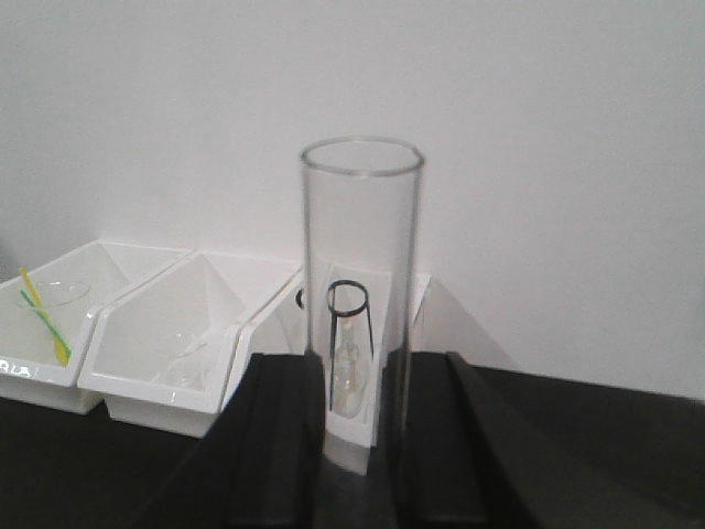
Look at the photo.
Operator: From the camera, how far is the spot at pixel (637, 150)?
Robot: 21.5 inches
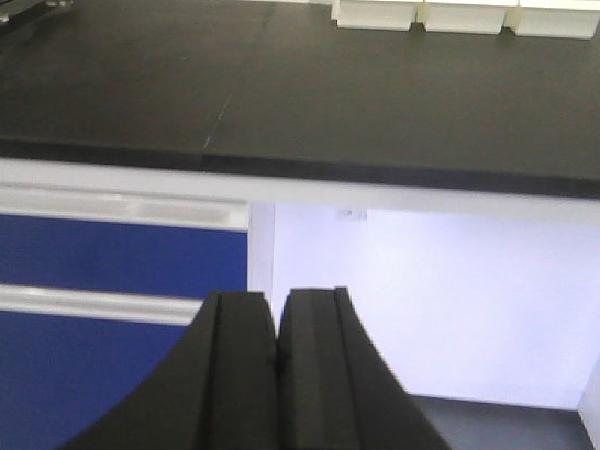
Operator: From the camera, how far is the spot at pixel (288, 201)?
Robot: 21.9 inches
